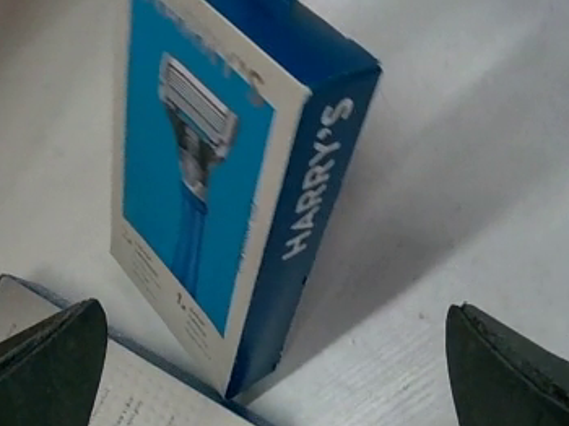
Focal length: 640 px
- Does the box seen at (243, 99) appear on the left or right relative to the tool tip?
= left
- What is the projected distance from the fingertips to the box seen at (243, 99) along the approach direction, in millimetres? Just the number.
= 86
